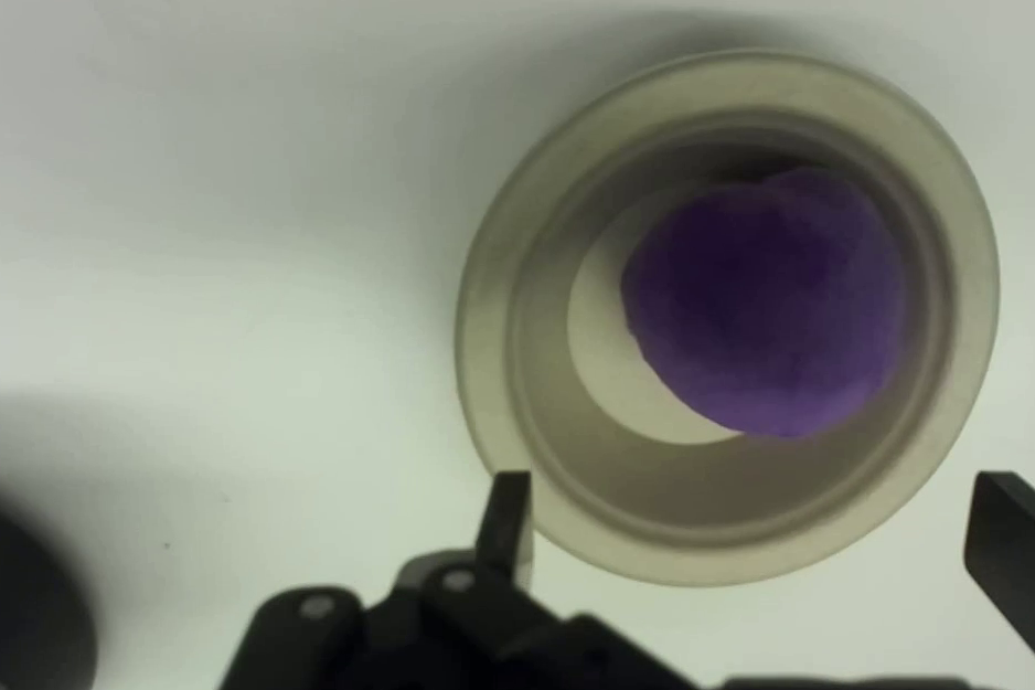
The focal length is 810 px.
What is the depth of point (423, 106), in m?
0.229
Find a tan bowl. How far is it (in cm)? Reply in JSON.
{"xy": [684, 503], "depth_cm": 25.0}
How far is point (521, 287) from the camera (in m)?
0.221
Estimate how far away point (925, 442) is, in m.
0.233
